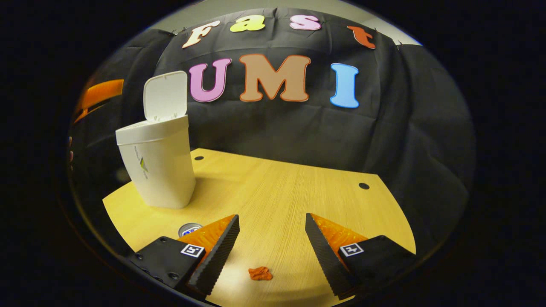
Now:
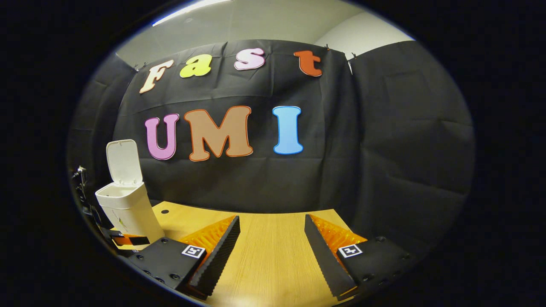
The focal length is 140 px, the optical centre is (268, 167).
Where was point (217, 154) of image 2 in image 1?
[271, 96]
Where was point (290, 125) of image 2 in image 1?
[348, 81]
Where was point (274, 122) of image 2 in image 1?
[332, 75]
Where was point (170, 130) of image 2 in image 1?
[220, 73]
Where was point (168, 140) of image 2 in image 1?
[216, 82]
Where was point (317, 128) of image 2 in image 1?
[372, 91]
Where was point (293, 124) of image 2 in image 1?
[351, 81]
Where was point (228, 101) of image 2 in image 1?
[286, 51]
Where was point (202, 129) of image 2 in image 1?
[258, 71]
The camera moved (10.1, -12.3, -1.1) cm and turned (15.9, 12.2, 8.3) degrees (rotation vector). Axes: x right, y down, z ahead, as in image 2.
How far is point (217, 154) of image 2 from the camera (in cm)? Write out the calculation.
In image 1: (271, 96)
Lens distortion: too large to triangulate
Depth by eye: about 70.5 cm
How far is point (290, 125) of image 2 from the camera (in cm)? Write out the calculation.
In image 1: (348, 81)
Lens distortion: too large to triangulate
Depth by eye: about 70.3 cm
